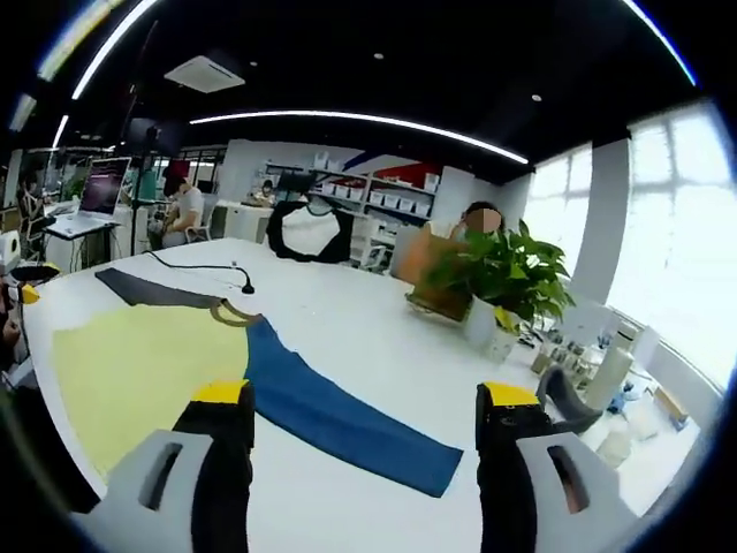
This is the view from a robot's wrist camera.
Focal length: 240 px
So how far is the bust near (310, 229) from the surface at (456, 464)? [m] Round it. Digits only.

1.2

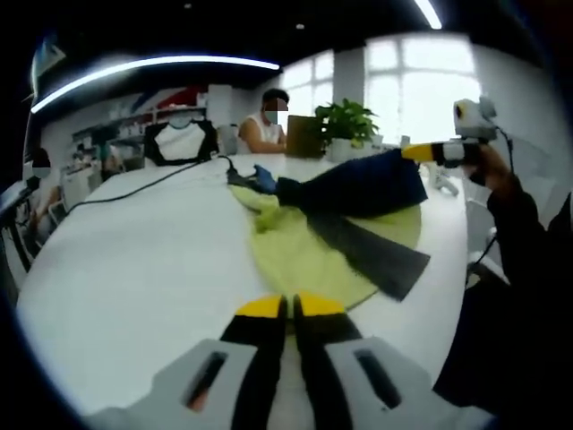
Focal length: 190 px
So how far is the white table near (135, 268) from the surface at (369, 107)? [m] Round it. Digits only.

3.0

